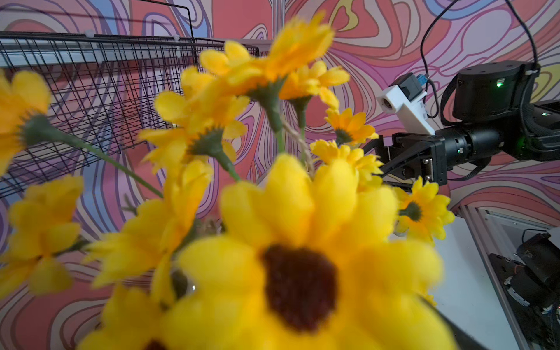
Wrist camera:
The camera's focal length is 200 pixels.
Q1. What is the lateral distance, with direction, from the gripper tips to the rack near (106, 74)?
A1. About 28.3 cm to the left, I think.

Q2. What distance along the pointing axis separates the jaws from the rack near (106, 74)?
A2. The rack near (106, 74) is 28.6 cm ahead.

